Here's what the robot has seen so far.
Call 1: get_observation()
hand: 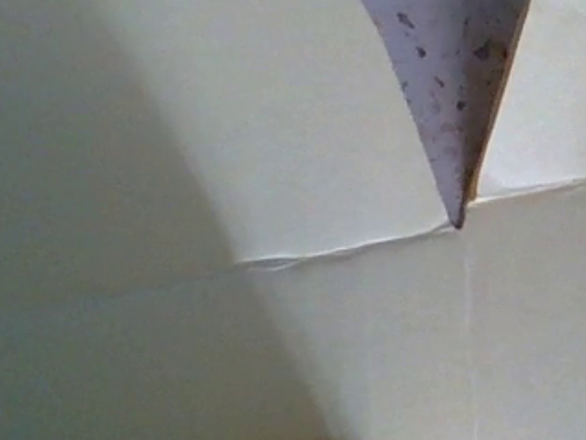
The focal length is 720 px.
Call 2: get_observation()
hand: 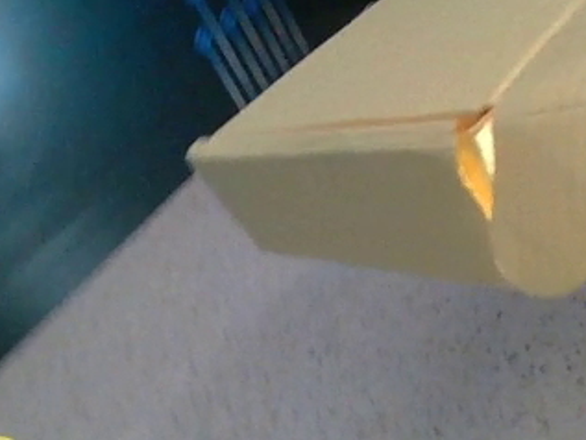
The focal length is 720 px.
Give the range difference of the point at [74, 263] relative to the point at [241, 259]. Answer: 0.083 m
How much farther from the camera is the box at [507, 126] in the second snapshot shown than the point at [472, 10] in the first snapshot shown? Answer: 0.027 m
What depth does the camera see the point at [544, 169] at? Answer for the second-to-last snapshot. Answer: 0.103 m
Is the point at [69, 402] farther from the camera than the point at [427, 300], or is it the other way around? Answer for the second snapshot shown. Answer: The point at [69, 402]
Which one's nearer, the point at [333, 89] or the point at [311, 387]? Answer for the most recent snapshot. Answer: The point at [333, 89]
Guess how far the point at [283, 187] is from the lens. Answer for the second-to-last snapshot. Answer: 0.084 m
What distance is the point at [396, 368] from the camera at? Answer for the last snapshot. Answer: 0.323 m
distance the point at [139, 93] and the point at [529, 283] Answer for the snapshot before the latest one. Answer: 0.063 m
